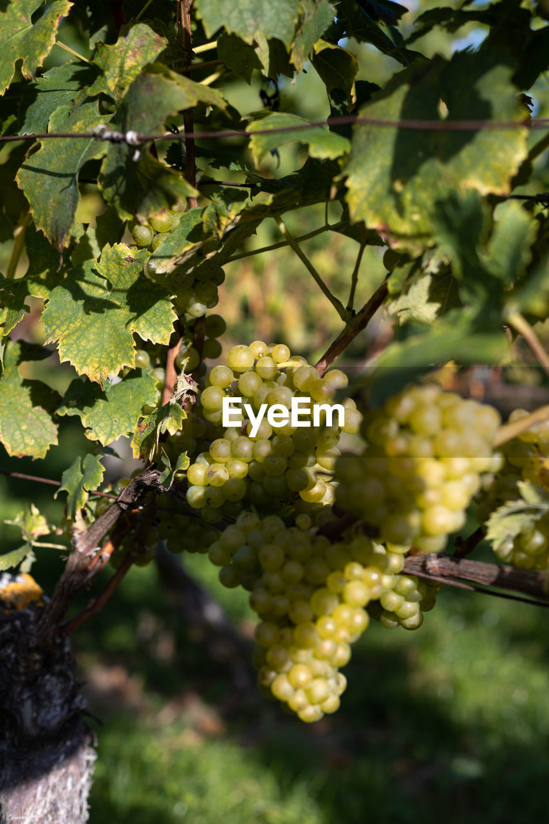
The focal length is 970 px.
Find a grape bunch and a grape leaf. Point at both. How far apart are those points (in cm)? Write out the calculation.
Grape bunch: pixel (303, 602), depth ≈ 64.5 cm
Grape leaf: pixel (434, 155), depth ≈ 63.7 cm
Offset across the image ≈ 30.8 cm
Depth offset = 64.5 − 63.7 = 0.8 cm
Straight-line distance = √(offset across the image² + depth offset²) = √(30.8² + 0.8²) = 30.8 cm
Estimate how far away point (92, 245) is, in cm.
81.9
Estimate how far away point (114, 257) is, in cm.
76.7
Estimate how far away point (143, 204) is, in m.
0.70
